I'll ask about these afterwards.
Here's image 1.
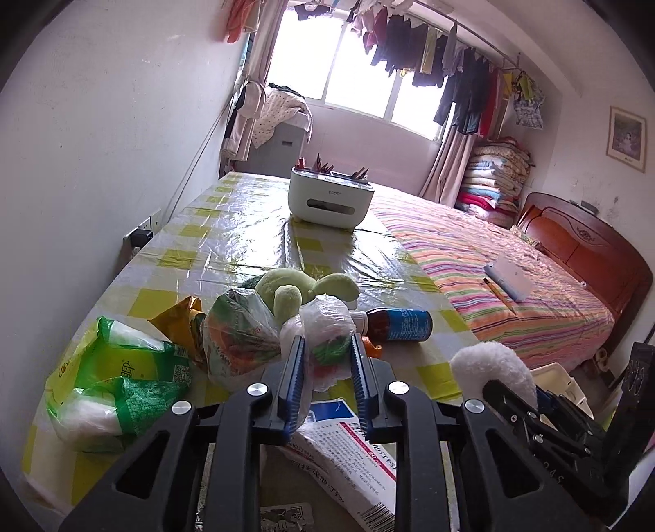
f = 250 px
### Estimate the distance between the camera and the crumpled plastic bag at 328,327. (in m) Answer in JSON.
{"value_m": 0.12}

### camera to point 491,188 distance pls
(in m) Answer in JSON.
{"value_m": 2.15}

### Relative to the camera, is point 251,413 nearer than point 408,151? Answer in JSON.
{"value": true}

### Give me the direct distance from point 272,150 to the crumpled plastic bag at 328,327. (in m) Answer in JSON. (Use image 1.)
{"value_m": 2.13}

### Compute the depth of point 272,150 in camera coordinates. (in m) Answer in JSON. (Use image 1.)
{"value_m": 1.89}

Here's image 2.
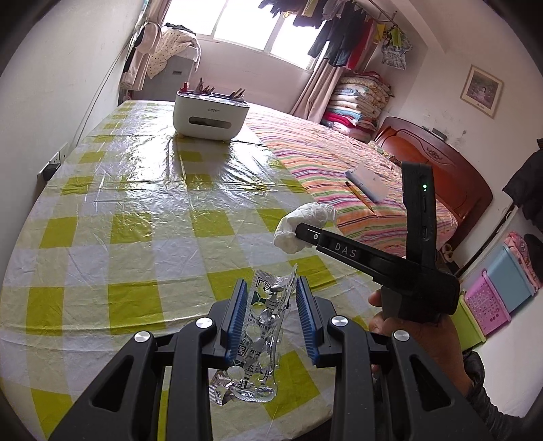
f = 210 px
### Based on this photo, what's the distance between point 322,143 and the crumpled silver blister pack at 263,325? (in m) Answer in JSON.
{"value_m": 1.03}

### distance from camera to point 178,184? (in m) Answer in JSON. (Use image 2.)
{"value_m": 0.32}

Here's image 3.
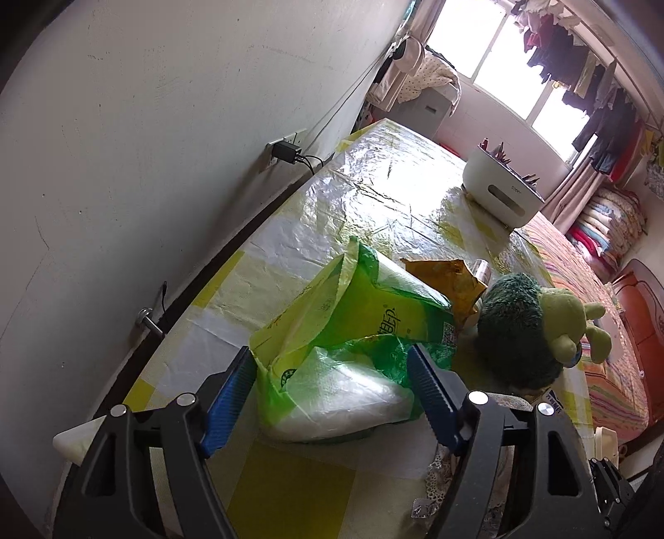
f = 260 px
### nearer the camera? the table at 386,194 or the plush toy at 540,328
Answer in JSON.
{"value": "plush toy"}

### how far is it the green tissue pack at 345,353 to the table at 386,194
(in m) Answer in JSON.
{"value_m": 0.27}

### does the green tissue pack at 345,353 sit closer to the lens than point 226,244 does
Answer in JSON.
{"value": true}

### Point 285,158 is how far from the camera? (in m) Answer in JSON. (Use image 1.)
{"value_m": 1.96}

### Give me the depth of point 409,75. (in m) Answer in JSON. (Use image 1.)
{"value_m": 1.94}

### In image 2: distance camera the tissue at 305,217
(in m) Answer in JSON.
{"value_m": 0.24}

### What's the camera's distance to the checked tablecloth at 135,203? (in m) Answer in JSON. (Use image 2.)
{"value_m": 0.25}

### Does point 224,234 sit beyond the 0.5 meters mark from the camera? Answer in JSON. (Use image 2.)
{"value": false}

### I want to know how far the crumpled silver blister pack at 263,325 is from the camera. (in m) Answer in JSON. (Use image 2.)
{"value_m": 0.11}

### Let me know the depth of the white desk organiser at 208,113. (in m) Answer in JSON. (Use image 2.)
{"value_m": 0.44}

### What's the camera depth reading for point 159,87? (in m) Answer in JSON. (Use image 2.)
{"value_m": 1.40}

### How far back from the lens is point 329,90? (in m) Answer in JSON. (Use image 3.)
{"value_m": 0.71}

